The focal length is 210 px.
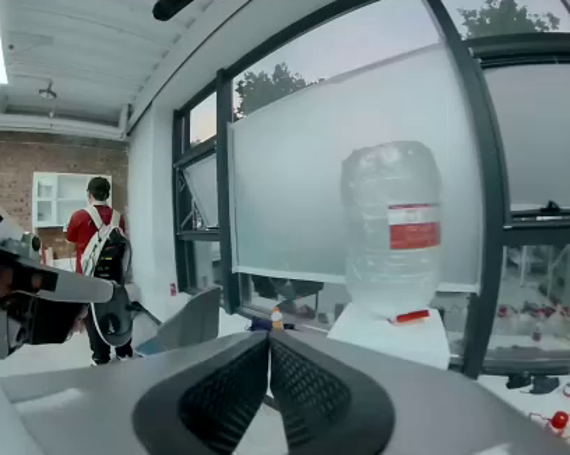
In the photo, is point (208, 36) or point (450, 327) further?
point (208, 36)

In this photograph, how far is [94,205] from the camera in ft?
4.98

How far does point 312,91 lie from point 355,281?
1246 mm

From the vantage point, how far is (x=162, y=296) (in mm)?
2096

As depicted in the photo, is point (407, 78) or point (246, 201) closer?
point (407, 78)

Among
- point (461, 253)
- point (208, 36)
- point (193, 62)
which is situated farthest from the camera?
point (193, 62)

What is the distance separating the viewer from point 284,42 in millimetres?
1331

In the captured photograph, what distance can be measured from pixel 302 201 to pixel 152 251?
178.6cm

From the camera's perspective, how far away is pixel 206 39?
1350mm

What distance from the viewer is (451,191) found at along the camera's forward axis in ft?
2.80

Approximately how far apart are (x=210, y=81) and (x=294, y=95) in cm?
114.9

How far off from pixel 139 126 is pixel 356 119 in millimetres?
2871

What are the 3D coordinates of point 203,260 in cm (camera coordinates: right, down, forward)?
(-90.5, 36.9, 222.1)

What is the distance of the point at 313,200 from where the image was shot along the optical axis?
128.9 centimetres

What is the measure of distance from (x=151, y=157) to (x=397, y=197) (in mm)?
2520

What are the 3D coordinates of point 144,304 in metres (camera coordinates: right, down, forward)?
(-1.857, 1.049, 2.373)

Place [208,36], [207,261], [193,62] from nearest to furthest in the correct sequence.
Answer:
[208,36]
[193,62]
[207,261]

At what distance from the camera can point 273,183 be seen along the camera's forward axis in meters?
1.47

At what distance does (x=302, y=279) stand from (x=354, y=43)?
1579 mm

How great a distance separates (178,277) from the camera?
2.25 metres

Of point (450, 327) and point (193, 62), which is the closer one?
point (450, 327)

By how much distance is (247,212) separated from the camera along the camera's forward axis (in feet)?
5.34

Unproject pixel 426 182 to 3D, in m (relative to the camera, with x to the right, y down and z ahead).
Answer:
(0.330, -0.104, 0.441)
